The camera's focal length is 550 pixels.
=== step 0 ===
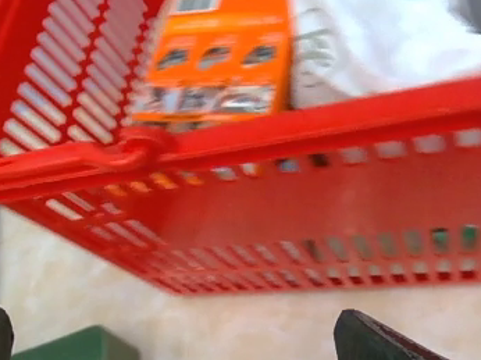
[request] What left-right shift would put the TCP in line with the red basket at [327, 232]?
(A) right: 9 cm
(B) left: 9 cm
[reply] (A)
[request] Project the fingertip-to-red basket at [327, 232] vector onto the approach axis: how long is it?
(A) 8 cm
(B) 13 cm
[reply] (B)
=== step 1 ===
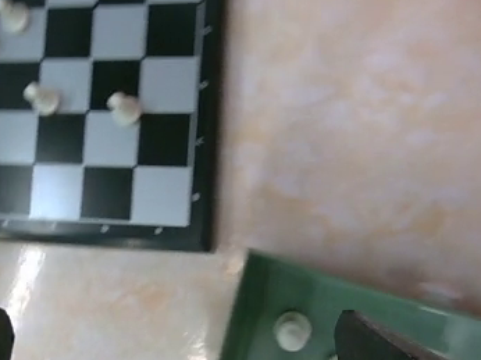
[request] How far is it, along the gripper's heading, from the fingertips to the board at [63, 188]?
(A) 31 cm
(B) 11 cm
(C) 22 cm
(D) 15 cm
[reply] (D)
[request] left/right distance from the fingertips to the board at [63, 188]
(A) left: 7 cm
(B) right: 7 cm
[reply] (A)
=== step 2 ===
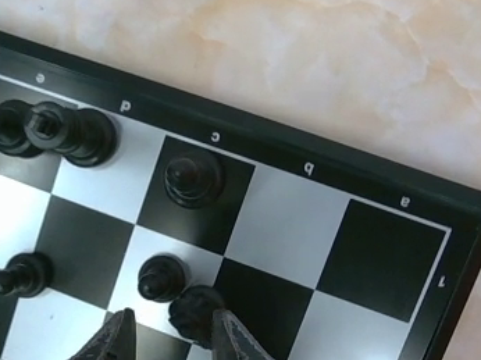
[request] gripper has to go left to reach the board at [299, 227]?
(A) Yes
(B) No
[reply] (B)
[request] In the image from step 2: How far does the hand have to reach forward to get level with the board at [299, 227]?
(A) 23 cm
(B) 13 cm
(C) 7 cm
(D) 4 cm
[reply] (D)
